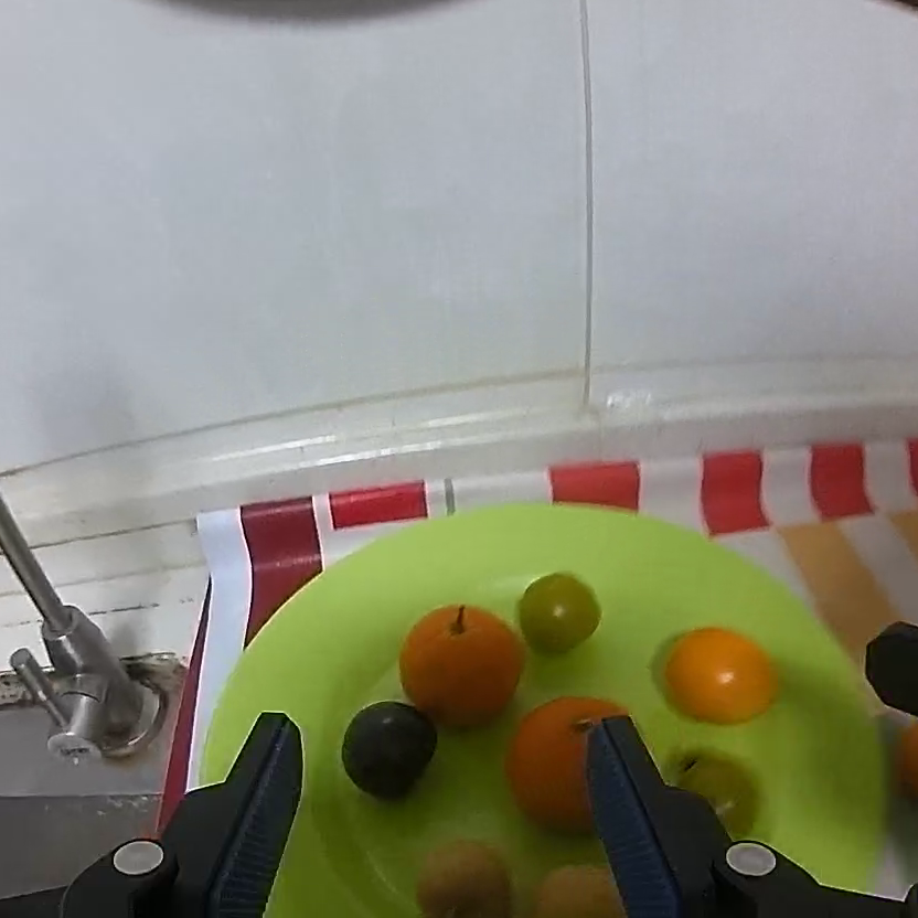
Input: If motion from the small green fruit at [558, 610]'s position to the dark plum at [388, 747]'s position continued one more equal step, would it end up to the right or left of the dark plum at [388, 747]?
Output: left
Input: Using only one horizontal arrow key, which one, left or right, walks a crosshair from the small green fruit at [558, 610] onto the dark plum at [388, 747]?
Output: left
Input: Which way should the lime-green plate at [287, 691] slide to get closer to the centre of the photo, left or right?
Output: right
